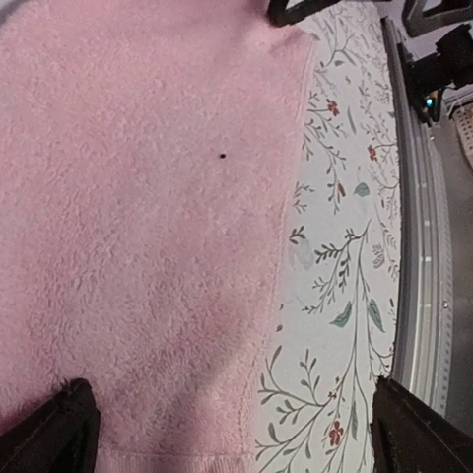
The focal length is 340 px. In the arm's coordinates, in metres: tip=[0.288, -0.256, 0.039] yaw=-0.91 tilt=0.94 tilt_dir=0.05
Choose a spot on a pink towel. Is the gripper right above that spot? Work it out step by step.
Pink towel: pixel (109, 157)
Where the gripper would land: (185, 387)
Offset right in the image ≈ -0.036 m
Offset up in the image ≈ 0.082 m
Image right, in the arm's axes = (cos(yaw), sin(yaw)) = (cos(-0.91), sin(-0.91)) = (0.614, -0.790)
Image up, in the arm's axes = (-sin(yaw), cos(yaw)) = (0.790, 0.614)
Move = offset right · image right + offset up · image up = -0.036 · (0.614, -0.790) + 0.082 · (0.790, 0.614) = (0.043, 0.079) m
Target = tip + move = (0.288, -0.256) + (0.043, 0.079) = (0.331, -0.177) m
Length of the move = √(0.043² + 0.079²) = 0.090 m
Lined up (within 0.02 m)? 0.090 ≥ 0.02, so no
